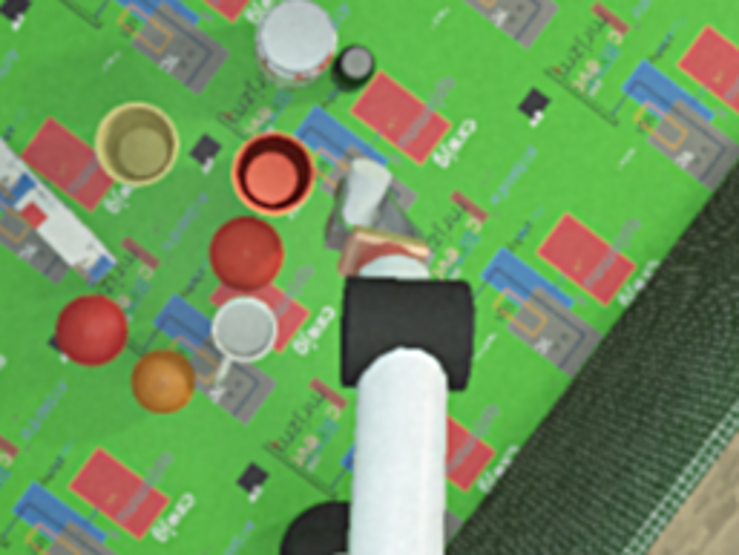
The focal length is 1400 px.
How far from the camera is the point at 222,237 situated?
59.26 inches

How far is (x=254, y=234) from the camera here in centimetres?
150.2

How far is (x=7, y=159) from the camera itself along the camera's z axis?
1509 millimetres

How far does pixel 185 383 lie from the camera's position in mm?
1510

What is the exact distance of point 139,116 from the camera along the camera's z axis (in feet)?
4.919

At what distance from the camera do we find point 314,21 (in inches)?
57.17

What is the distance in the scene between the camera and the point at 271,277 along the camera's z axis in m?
1.520

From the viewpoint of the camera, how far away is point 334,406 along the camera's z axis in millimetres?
1585

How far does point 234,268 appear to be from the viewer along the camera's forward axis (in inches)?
59.04
